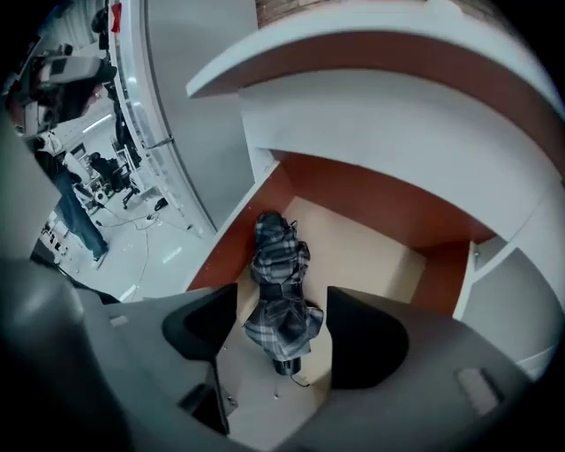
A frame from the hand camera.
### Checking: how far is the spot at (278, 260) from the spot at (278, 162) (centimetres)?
From the spot at (278, 260) to the spot at (278, 162) it is 15.8 cm.

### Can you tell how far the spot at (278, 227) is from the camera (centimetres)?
Measured from the camera, the spot at (278, 227) is 20.9 cm away.

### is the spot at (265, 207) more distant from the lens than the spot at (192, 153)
no

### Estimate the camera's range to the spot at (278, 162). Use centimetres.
The z-distance from the camera to the spot at (278, 162) is 21.3 cm.

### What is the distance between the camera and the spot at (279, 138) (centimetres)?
The distance between the lens and the spot at (279, 138) is 14.4 cm.

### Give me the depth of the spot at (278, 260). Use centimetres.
The camera depth at the spot at (278, 260) is 19.5 cm.

